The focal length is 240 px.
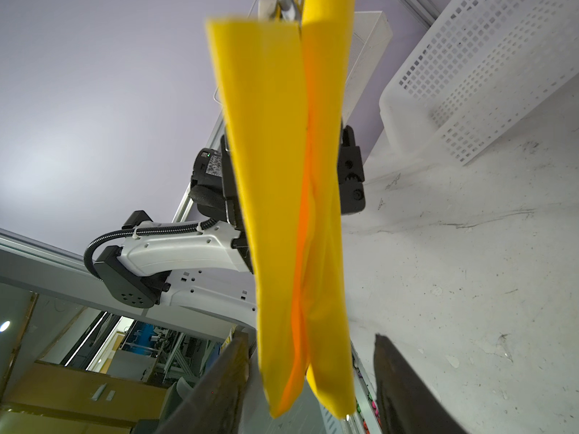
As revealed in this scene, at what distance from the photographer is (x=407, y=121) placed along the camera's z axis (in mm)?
459

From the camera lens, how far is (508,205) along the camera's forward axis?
0.296 meters

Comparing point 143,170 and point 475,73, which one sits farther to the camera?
point 143,170

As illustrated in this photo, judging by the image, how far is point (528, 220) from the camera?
0.269 metres

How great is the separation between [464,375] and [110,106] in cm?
83.0

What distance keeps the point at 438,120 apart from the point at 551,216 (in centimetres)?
28.8

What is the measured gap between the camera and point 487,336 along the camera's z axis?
266 millimetres

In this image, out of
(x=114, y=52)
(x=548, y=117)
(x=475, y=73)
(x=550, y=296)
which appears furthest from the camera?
(x=114, y=52)

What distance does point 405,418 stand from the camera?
0.064 meters

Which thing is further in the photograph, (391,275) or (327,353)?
(391,275)

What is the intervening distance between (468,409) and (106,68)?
2.856 ft

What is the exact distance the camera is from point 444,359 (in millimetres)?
299

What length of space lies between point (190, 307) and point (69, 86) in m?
0.564

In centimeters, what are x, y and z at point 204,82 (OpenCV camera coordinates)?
(-20.9, -31.6, 61.6)

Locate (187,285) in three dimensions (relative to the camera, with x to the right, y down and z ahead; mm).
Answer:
(-169, 106, 425)

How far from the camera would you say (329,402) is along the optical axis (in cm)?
9.6

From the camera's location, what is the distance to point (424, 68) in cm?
47.0

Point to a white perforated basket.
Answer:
(489,75)
